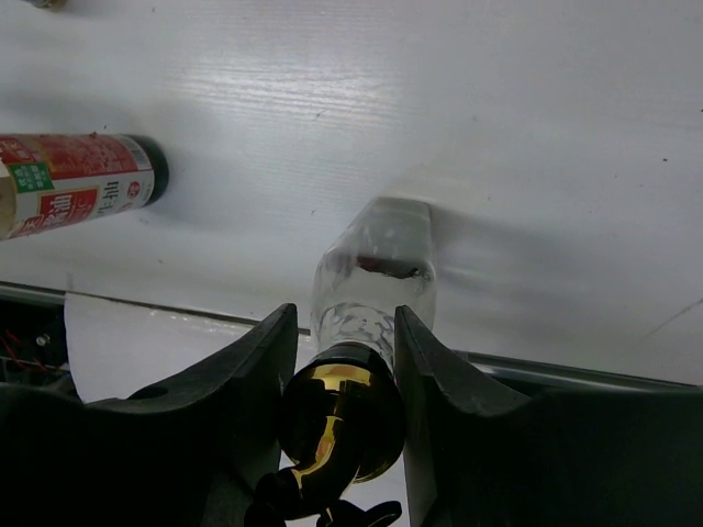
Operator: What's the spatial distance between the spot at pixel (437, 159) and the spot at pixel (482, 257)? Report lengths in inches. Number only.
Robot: 3.5
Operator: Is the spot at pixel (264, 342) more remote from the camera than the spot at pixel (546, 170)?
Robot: no
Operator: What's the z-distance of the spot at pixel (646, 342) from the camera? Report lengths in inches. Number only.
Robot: 13.9
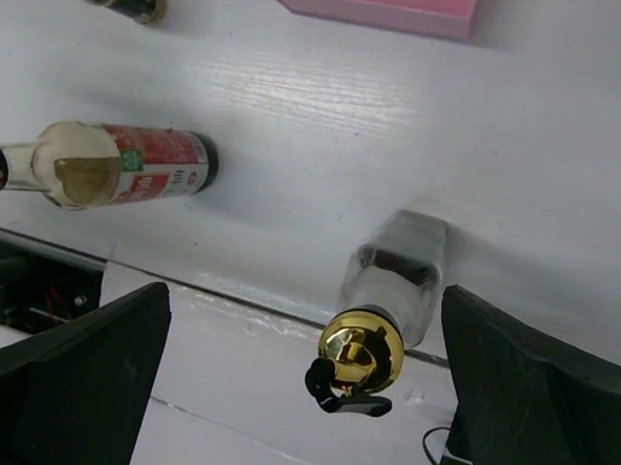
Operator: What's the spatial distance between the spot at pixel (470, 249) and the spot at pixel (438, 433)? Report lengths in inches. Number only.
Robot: 7.2
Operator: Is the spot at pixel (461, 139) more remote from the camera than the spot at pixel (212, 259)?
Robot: no
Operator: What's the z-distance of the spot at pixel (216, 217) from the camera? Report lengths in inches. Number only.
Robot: 19.6
